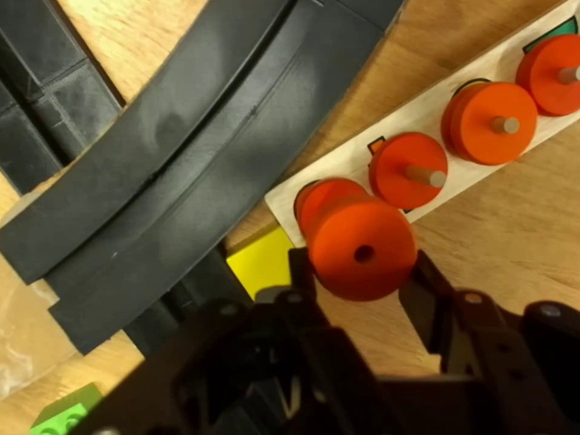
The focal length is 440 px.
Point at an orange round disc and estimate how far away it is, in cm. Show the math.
Position in the image: (500, 101)
Endpoints: (475, 92), (515, 157)
Apparent size = sqrt((515 - 475)^2 + (157 - 92)^2) = 76 px
Real size ≈ 3.6 cm
Depth = focal length * real size / apparent size = 440 * 3.6 / 76 = 20.8 cm
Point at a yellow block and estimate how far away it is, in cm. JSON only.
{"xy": [258, 263], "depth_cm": 22.3}
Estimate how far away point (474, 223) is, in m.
0.24
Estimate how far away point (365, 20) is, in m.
0.17
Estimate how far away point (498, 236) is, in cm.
24.6
